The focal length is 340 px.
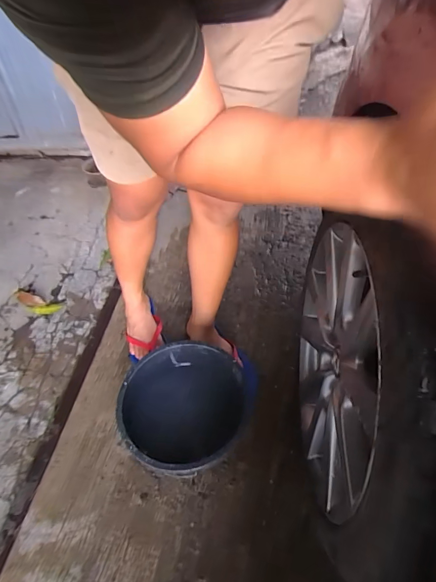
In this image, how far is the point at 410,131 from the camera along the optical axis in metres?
0.191

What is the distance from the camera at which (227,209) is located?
2.176 ft

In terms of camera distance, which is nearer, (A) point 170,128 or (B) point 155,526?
(A) point 170,128

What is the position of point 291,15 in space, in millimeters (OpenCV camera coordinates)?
(104, -390, 483)

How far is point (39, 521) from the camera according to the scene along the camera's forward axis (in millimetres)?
764

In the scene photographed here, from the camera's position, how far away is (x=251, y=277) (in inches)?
44.90

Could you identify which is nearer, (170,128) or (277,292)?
(170,128)

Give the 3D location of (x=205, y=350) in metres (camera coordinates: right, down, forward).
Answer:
(-0.028, 0.135, 0.772)

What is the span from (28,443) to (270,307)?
0.783 m

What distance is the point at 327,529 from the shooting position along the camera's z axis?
0.598m

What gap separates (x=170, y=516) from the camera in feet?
2.500

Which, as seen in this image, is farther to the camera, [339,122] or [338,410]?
[338,410]

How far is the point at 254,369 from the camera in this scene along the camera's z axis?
952 millimetres

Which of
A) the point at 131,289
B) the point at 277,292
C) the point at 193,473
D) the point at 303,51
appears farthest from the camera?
the point at 277,292

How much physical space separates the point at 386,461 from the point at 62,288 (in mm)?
1172

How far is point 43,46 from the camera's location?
241 mm

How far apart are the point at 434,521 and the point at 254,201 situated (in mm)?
326

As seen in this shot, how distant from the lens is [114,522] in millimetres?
762

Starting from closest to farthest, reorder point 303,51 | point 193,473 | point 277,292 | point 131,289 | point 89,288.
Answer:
1. point 303,51
2. point 193,473
3. point 131,289
4. point 277,292
5. point 89,288

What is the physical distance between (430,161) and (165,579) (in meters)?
0.868

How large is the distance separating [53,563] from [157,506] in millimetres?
235

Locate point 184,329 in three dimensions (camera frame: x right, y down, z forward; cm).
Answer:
(-10.1, 11.8, 104.0)

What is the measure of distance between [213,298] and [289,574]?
60.4 centimetres
